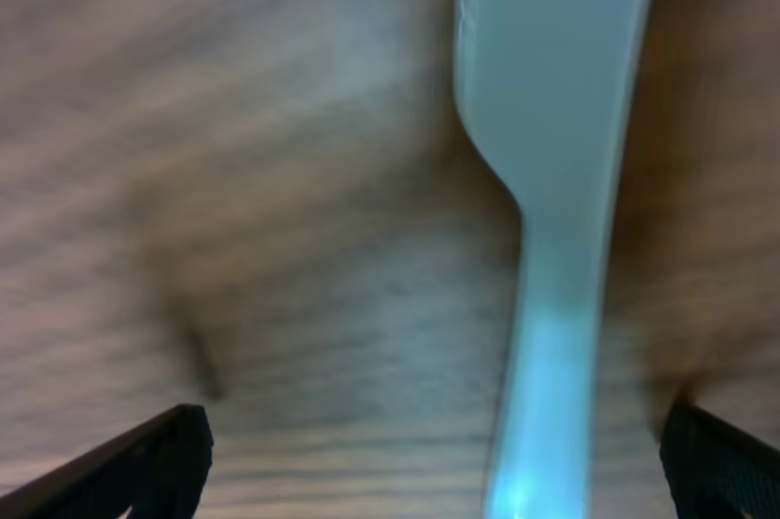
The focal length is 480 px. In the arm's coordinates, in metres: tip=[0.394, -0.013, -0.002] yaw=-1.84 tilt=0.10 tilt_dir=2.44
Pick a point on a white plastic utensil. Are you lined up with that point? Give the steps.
White plastic utensil: at (546, 46)
Spot straight below the gripper: (429, 410)
Gap right in the image ≈ 0.015 m
Gap up in the image ≈ 0.070 m
Image right, in the arm's axes = (cos(yaw), sin(yaw)) = (cos(-1.84), sin(-1.84)) = (-0.266, -0.964)
Image up, in the arm's axes = (-sin(yaw), cos(yaw)) = (0.964, -0.266)
Move = gap right * image right + gap up * image up = 0.015 * (-0.266, -0.964) + 0.070 * (0.964, -0.266) = (0.063, -0.033) m
Goal = tip + move = (0.394, -0.013) + (0.063, -0.033) = (0.457, -0.046) m
Length of the move = sqrt(0.063^2 + (-0.033)^2) = 0.071 m
Lined up (within 0.02 m)? 0.071 >= 0.02, so no
